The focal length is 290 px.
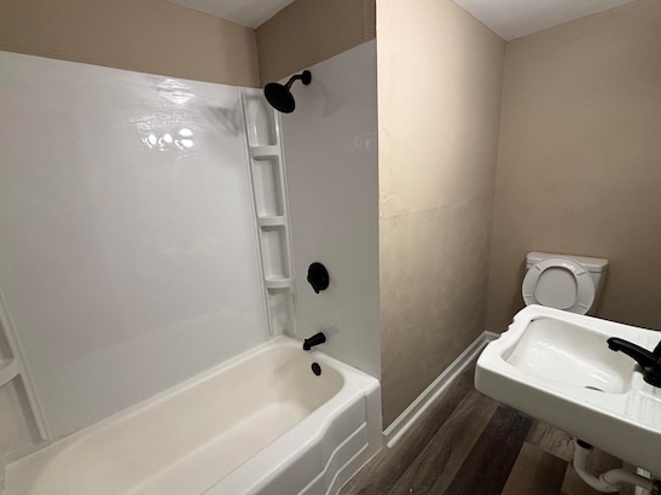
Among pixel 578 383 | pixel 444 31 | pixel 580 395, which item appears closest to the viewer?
pixel 580 395

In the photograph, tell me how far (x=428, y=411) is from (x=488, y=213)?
1.34 metres

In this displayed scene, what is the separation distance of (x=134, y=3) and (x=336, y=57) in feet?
2.68

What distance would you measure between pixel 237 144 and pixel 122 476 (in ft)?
5.27

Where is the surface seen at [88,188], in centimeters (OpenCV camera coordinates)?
(-94, -22, 115)

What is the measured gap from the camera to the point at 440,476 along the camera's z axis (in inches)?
51.2

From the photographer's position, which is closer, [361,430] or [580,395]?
[580,395]

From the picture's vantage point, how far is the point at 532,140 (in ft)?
6.07

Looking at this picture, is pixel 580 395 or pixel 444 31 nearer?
pixel 580 395

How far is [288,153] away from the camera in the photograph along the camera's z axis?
1549 millimetres

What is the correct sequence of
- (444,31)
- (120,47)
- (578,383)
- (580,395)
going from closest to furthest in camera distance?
(580,395)
(578,383)
(120,47)
(444,31)

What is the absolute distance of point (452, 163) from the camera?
1.58 meters

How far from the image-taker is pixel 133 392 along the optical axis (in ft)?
4.30

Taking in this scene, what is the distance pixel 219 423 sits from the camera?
59.4 inches

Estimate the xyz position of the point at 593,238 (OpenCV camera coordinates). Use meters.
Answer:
(1.52, -0.05, 1.71)

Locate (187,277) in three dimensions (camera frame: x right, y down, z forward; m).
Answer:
(-0.70, 0.15, 1.45)

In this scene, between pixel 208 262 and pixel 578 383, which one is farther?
pixel 208 262

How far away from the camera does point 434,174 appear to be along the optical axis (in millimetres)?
1474

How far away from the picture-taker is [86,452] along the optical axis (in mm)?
1149

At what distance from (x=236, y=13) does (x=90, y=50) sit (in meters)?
0.63

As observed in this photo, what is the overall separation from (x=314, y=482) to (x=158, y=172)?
1445 millimetres

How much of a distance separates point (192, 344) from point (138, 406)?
13.2 inches

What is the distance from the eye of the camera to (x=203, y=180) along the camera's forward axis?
4.78 feet
